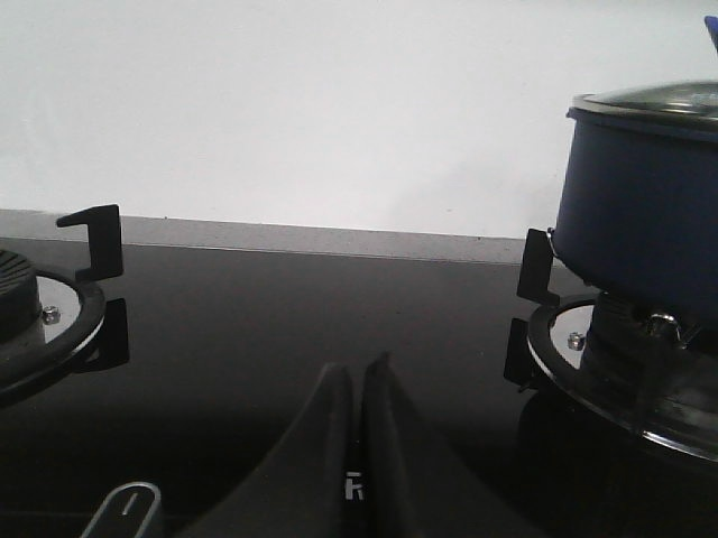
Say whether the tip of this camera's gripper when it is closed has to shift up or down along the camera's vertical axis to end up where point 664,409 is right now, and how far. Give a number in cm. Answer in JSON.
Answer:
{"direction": "down", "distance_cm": 4.5}

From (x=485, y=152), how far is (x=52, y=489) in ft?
1.452

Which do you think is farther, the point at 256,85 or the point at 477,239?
the point at 477,239

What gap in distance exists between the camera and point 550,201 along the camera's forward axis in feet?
1.821

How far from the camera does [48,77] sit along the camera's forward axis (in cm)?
50.8

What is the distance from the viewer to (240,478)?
0.762ft

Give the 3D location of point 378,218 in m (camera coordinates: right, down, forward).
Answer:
(0.019, -0.029, 0.560)

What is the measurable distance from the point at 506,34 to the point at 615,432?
0.367 m

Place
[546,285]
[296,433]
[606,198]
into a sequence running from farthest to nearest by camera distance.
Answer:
[546,285] > [606,198] > [296,433]

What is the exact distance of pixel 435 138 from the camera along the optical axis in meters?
0.534

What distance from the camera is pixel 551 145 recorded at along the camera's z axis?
1.761 ft

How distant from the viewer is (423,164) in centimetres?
54.2

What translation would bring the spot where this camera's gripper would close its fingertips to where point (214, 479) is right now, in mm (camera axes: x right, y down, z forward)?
(-60, 63, 114)

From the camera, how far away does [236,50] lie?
19.88 inches

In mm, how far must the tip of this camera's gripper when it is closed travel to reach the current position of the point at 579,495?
166

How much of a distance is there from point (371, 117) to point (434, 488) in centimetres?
48.2

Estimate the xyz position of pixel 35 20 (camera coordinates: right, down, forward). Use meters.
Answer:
(-0.285, -0.199, 0.491)

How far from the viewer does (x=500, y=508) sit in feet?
0.219

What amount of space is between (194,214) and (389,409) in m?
0.499

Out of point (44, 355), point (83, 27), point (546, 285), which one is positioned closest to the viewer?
point (44, 355)

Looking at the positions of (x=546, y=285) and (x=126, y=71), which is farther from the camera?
(x=126, y=71)

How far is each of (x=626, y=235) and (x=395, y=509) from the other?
0.231 metres

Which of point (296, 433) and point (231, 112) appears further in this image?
point (231, 112)

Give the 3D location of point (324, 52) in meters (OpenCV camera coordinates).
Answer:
(-0.032, -0.178, 0.508)

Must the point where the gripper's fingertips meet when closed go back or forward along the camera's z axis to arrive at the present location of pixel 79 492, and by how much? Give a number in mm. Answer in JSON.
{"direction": "forward", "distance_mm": 103}

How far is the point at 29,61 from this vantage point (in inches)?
19.77

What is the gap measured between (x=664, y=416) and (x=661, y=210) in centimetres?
10.2
